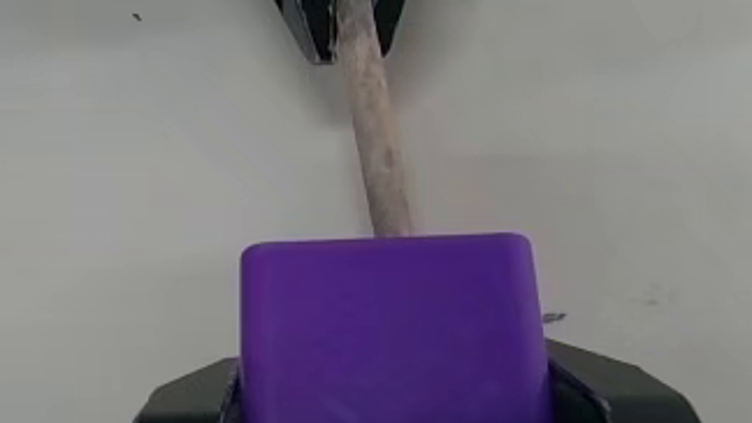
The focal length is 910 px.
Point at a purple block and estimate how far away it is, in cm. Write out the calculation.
Pixel: (393, 389)
Endpoints: (241, 397), (547, 382)
Size in the image = √((547 - 241)² + (397 - 382)²) = 306 px
True size ≈ 2.7 cm
Distance = focal length × true size / size in the image = 910 × 2.7 / 306 = 8.0 cm
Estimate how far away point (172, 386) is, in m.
0.09
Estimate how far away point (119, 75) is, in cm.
12.3
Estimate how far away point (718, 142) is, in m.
0.12
